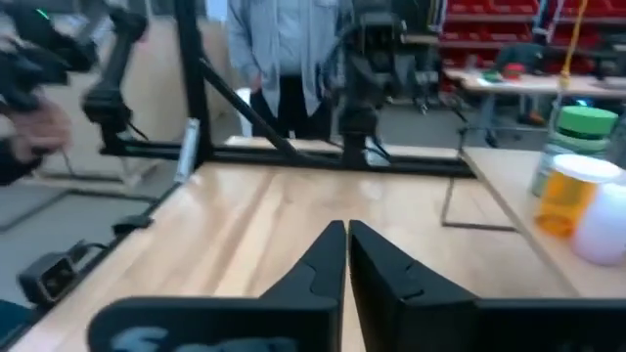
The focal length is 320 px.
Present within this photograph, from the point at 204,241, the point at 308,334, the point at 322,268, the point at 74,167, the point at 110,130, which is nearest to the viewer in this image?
the point at 308,334

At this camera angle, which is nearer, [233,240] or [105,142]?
[233,240]

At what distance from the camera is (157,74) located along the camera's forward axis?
2517mm

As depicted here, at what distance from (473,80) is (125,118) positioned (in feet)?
7.62

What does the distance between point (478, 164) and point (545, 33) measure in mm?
4112

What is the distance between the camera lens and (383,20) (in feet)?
1.47

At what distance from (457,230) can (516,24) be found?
3960 millimetres

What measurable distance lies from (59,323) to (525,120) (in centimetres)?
405.9

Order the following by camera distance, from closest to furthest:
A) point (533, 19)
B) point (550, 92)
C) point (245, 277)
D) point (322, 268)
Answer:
point (322, 268)
point (245, 277)
point (550, 92)
point (533, 19)

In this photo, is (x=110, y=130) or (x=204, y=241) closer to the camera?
(x=204, y=241)

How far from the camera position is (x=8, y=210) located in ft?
6.64

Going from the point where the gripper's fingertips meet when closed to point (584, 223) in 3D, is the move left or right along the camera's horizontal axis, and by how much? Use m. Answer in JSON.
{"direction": "right", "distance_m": 0.209}

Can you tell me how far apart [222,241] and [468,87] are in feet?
7.35

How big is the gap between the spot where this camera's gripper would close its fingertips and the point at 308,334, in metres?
0.07

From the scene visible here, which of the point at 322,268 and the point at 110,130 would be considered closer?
the point at 322,268

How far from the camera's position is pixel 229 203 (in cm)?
59.9

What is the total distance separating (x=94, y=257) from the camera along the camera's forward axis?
0.46 meters

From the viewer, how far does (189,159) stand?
69.6 centimetres

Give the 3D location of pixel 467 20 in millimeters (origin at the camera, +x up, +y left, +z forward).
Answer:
(1738, -1683, 3463)

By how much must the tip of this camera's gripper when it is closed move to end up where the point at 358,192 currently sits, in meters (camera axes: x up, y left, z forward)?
(-0.012, -0.079, 0.536)

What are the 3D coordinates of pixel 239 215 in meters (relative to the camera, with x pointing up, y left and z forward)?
(-0.068, 0.134, 0.563)

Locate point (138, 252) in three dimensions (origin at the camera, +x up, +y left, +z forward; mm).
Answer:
(-113, 264, 471)

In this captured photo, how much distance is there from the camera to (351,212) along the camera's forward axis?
1.897 feet

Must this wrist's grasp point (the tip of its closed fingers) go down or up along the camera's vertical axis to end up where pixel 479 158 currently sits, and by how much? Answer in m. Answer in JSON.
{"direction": "up", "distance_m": 0.044}

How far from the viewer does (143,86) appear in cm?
234.0

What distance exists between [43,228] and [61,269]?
6.451 ft

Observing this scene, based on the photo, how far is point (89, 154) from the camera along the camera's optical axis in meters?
2.24
